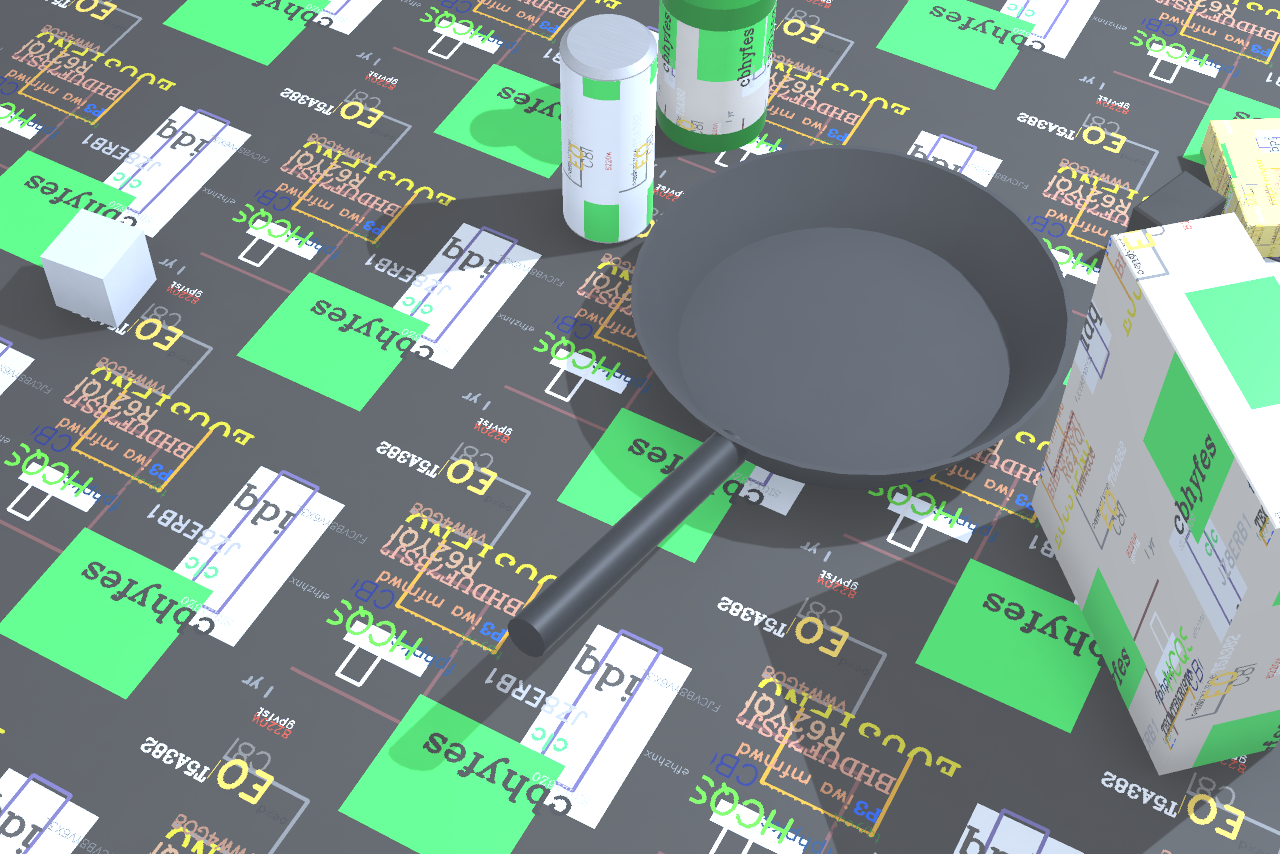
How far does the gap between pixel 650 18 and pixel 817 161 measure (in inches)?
7.86

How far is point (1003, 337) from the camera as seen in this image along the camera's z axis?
1100 millimetres

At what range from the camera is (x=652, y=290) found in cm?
108.1

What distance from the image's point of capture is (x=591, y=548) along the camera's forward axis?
937 mm

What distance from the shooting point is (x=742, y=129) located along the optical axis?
3.892ft

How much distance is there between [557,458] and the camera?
1.05 metres

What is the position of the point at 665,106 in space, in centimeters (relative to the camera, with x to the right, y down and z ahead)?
(1.5, -19.5, 118.6)

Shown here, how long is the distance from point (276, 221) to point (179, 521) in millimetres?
219

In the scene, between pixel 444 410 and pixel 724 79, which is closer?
pixel 444 410

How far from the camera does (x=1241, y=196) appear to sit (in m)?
1.14

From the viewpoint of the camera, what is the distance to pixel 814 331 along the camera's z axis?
1101 mm

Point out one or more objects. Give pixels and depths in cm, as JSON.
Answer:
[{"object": "cube", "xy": [99, 267], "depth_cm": 107.3}, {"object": "box", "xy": [1177, 487], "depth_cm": 85.4}]

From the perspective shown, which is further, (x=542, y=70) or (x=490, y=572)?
(x=542, y=70)

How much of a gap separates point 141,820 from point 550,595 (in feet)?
0.72

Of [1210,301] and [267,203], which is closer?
[1210,301]

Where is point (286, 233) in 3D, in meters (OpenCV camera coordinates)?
(-0.208, -0.114, 1.147)

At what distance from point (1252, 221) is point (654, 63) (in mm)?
361

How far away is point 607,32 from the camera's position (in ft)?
3.47
